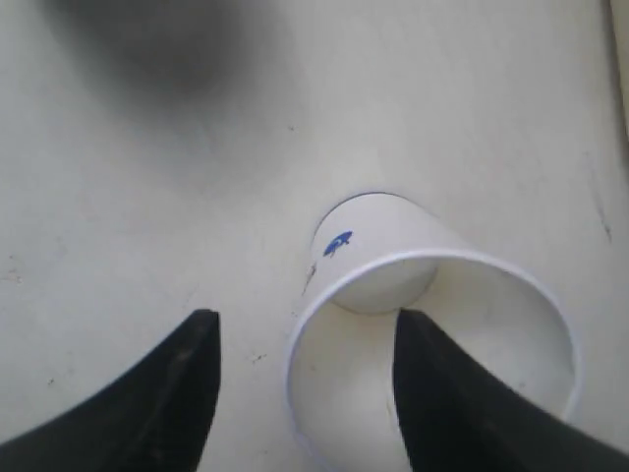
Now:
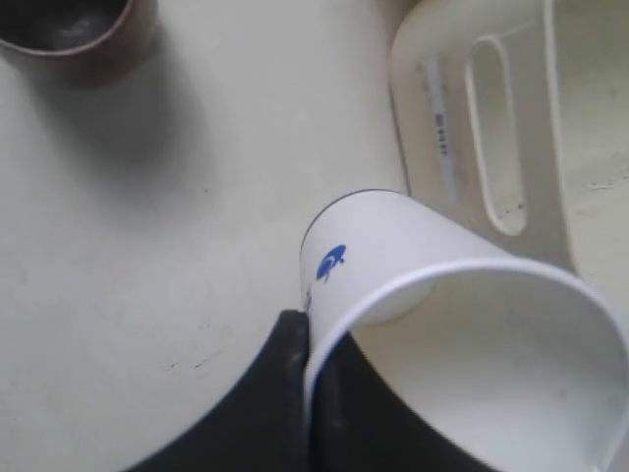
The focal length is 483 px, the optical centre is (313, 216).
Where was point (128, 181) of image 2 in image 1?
[188, 125]
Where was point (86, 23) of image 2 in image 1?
out of view
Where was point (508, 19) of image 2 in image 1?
out of view
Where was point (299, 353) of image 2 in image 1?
on the gripper
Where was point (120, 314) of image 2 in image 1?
[193, 299]
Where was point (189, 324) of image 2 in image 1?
[280, 313]
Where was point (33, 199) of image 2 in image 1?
[70, 153]
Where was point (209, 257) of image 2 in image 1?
[304, 228]
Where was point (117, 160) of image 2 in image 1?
[171, 95]
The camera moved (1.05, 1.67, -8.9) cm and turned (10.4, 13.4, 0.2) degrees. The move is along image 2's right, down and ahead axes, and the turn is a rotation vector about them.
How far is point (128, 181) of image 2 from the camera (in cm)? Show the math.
Same point in image 1: (188, 125)
Lens distortion: small
With the camera's turn undone = (188, 125) rotated by (-10.4, -13.4, -0.2) degrees = (60, 210)
Parallax in x = 60 - 128 = -68 px
Pixels from centre = 60 - 313 = -253 px
Depth = (focal length · move right - pixels from centre · move ahead) / parallax = (483 · 1.05 - (-253) · (-8.9)) / (-68) = (507.15 - 2251.7) / (-68) = -1744.55 / (-68) = 25.7 cm
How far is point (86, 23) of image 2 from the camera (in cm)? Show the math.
Same point in image 1: out of view, so can't triangulate
Depth ≈ 24.1 cm
